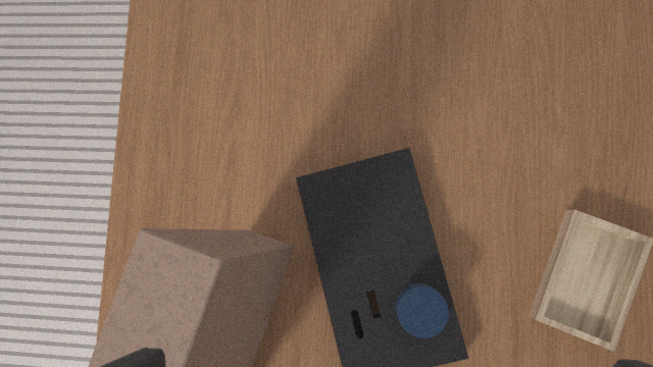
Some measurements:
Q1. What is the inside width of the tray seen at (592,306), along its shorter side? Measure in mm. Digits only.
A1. 49

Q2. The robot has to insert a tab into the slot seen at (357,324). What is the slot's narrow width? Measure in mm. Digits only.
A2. 6

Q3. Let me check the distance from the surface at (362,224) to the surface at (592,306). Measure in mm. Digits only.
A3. 183

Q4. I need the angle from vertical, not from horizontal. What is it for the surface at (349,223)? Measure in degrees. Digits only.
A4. 90

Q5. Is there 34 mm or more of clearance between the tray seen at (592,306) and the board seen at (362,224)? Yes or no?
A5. yes

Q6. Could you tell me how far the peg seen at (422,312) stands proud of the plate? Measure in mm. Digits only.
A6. 18

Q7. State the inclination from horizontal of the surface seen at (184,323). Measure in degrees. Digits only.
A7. 0

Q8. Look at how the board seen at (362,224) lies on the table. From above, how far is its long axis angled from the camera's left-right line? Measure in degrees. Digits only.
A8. 76

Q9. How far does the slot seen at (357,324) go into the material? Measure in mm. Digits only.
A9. 11

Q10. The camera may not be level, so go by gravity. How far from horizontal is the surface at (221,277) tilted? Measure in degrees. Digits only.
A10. 90

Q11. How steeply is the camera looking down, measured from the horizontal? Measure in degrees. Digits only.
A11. 81

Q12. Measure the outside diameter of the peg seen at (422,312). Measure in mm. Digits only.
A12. 36

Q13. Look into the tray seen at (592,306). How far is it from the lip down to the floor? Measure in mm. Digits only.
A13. 10

